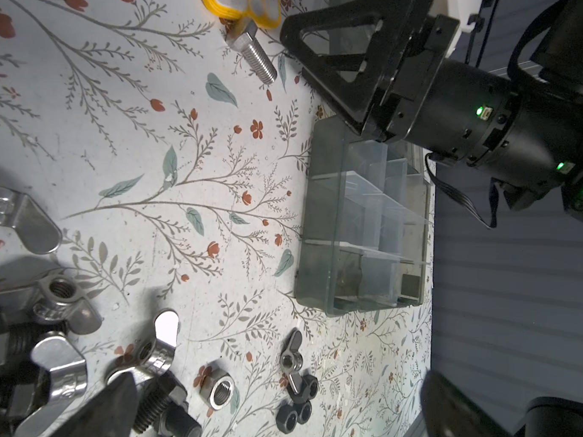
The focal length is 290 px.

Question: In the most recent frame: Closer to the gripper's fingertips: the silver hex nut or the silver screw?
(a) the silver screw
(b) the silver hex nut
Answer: (b)

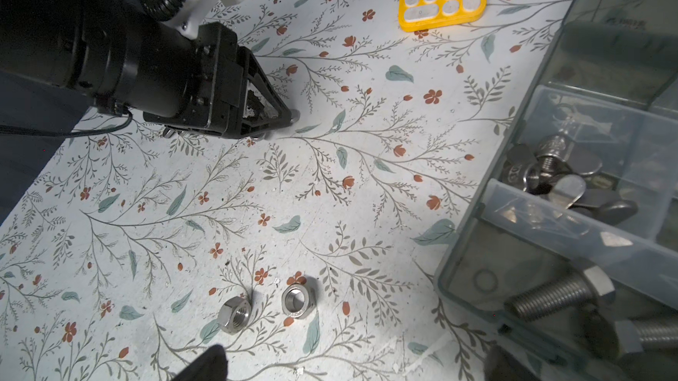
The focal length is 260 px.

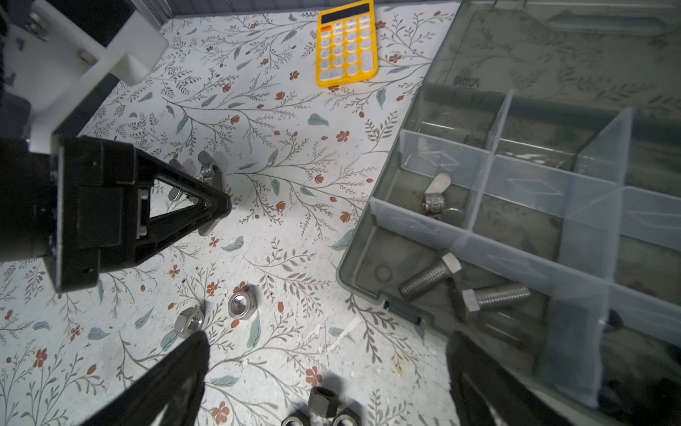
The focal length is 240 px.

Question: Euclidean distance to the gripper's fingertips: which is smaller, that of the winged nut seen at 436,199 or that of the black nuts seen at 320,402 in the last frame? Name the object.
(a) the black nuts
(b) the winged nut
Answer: (a)

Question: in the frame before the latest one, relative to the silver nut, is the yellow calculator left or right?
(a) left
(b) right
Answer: (b)

